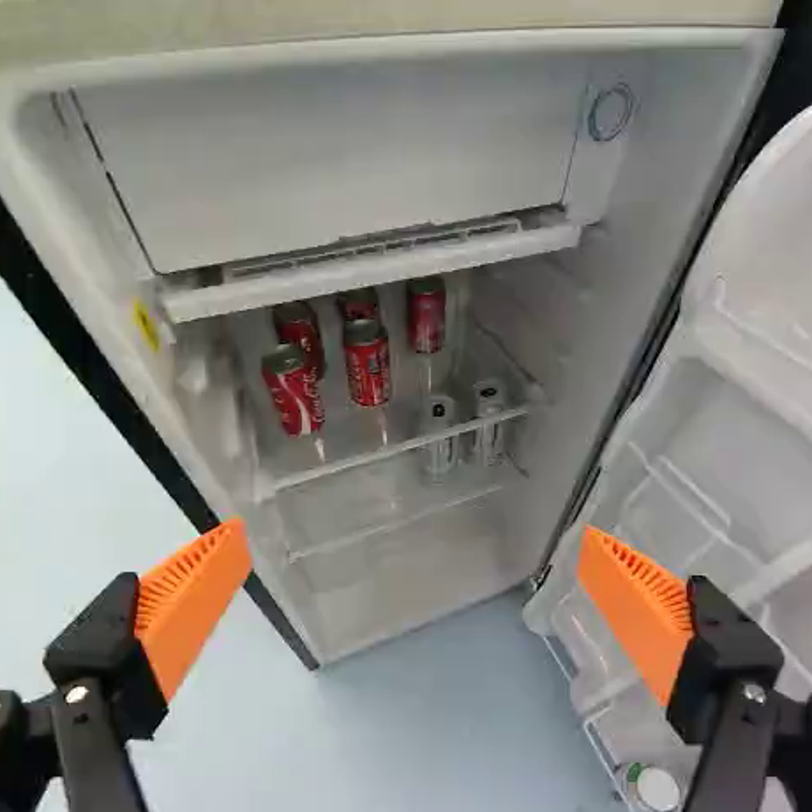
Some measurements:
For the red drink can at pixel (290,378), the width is 2 in.
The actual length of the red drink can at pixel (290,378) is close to 4 in.
